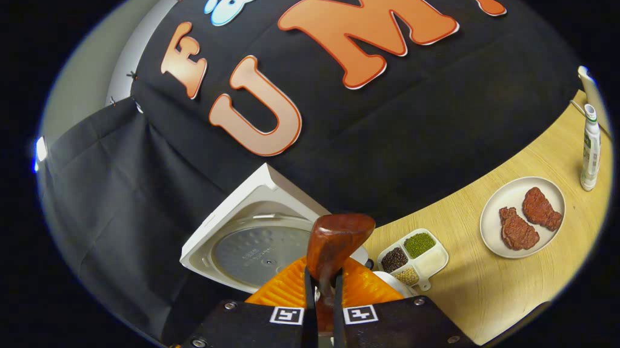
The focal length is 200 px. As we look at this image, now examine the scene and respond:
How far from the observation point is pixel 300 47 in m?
0.395

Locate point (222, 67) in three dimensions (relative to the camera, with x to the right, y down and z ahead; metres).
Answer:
(-0.267, -0.357, 0.458)

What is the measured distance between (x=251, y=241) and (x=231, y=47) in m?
0.571

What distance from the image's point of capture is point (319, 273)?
102 mm

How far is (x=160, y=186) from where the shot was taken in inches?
29.38

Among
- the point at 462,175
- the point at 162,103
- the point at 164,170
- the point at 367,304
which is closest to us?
the point at 367,304

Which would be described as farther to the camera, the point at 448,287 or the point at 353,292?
the point at 448,287

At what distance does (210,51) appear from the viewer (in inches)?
16.99

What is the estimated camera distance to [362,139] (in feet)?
1.705

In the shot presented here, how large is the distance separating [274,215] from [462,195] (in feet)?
1.622

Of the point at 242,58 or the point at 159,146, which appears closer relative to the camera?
the point at 242,58

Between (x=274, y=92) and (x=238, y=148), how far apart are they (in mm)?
247

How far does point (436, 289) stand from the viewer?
0.884ft

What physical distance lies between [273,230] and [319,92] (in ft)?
1.312

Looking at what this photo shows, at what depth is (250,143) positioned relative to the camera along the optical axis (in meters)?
0.587

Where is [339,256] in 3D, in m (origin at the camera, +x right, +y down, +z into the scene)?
(0.015, 0.048, 0.090)

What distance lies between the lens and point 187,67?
486 mm

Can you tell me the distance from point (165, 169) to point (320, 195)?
693 mm

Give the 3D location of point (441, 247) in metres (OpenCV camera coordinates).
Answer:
(0.291, 0.193, 0.335)

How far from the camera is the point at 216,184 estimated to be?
0.703 metres

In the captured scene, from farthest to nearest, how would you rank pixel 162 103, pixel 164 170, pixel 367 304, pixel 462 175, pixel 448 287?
pixel 164 170 > pixel 162 103 > pixel 462 175 > pixel 448 287 > pixel 367 304

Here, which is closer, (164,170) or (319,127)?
(319,127)

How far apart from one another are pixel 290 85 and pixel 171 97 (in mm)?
498
